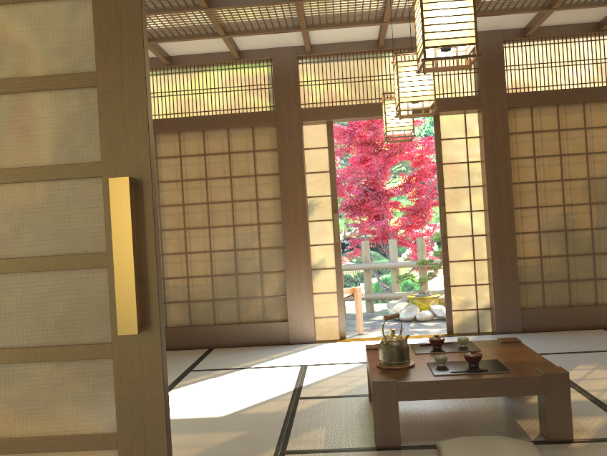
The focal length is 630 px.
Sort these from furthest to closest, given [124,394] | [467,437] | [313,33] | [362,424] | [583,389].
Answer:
[313,33]
[583,389]
[362,424]
[467,437]
[124,394]

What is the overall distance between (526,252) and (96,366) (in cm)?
571

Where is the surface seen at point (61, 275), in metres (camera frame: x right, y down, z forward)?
(-0.48, 0.10, 1.27)

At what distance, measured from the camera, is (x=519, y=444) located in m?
3.00

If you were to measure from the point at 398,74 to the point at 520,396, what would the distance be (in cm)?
217

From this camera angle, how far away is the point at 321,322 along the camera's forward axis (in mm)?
6578

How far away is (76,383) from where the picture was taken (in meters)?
1.27

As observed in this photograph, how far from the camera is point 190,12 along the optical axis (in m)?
5.23

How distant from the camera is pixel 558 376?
127 inches

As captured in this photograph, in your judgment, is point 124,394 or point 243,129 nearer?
point 124,394

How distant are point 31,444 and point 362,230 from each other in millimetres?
8481

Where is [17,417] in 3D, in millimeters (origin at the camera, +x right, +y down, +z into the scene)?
(-575, 380, 1280)

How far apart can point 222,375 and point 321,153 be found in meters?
2.55

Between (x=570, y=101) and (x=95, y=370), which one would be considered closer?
(x=95, y=370)

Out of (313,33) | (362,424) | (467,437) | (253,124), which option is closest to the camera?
(467,437)

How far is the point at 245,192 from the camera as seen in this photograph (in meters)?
6.51

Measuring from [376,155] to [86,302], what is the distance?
8.06 meters

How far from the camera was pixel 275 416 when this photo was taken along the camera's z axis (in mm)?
3967

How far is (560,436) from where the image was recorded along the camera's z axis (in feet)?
10.6

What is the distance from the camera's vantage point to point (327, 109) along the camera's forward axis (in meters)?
6.37

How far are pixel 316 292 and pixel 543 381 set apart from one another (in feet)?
11.5

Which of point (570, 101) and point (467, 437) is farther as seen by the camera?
point (570, 101)

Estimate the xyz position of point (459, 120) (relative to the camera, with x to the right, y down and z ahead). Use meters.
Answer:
(1.59, -1.09, 6.48)
